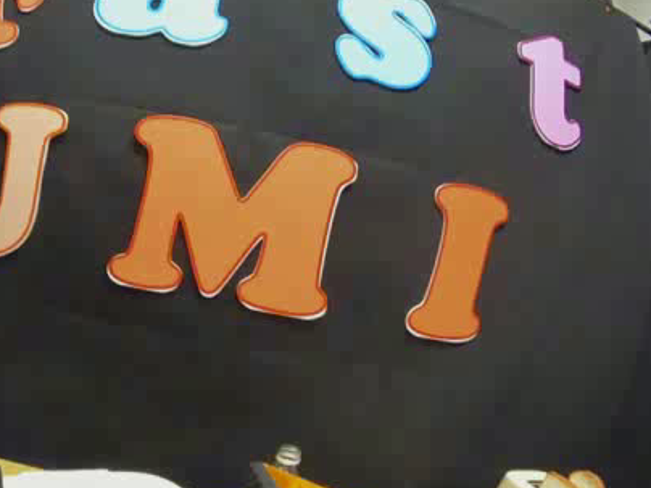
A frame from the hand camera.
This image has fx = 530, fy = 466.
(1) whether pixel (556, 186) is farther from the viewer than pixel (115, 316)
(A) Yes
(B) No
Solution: (A)
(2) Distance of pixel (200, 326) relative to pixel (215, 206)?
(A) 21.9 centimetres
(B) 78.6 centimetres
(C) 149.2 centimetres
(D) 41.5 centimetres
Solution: (A)
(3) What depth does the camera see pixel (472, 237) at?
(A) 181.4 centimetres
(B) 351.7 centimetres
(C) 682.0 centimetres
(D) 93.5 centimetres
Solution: (D)
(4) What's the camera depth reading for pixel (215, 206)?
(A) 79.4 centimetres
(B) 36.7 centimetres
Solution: (A)
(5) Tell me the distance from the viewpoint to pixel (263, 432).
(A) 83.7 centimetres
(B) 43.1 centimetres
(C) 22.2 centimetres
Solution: (A)
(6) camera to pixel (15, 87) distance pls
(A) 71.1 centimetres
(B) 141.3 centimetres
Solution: (A)
